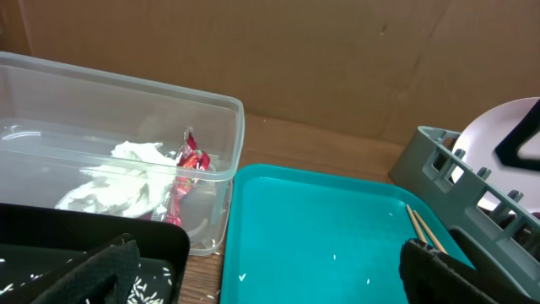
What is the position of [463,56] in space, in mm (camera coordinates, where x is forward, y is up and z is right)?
(555, 198, 394)

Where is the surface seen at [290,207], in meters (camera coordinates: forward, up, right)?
(0.371, -0.073, 0.027)

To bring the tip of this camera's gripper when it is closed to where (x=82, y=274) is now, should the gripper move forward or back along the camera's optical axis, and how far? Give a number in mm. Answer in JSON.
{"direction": "back", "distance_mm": 28}

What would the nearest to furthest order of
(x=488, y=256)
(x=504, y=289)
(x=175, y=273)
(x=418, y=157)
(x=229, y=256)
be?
(x=504, y=289) < (x=175, y=273) < (x=229, y=256) < (x=488, y=256) < (x=418, y=157)

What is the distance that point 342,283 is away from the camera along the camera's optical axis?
287 millimetres

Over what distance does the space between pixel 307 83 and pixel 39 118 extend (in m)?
0.462

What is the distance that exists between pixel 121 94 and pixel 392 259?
409 mm

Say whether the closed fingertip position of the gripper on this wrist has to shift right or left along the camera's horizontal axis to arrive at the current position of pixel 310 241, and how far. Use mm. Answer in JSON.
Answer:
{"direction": "right", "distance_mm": 48}

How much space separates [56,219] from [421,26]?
63.6cm

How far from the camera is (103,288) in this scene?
0.077 metres

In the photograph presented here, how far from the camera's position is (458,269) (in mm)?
70

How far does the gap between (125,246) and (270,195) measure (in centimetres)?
30.1

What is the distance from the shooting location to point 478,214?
1.149 ft

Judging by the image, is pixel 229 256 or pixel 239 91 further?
pixel 239 91

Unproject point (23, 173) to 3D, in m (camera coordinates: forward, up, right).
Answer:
(0.230, -0.017, -0.210)

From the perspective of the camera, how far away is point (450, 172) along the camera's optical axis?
0.405 metres

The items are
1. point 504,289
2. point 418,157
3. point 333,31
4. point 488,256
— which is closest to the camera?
point 504,289

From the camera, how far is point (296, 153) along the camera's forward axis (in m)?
0.509

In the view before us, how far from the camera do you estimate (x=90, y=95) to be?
36.7cm

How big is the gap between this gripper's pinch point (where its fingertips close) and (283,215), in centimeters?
26.4

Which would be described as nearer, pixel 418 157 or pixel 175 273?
pixel 175 273

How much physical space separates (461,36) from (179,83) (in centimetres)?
58.2

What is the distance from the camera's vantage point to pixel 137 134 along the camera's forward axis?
40.1cm

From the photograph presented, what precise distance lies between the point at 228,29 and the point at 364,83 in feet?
0.992

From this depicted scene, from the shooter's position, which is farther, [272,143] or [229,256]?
[272,143]

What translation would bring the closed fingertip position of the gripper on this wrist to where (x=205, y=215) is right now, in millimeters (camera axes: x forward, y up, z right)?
(167, -26, -62)

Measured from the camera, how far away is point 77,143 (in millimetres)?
382
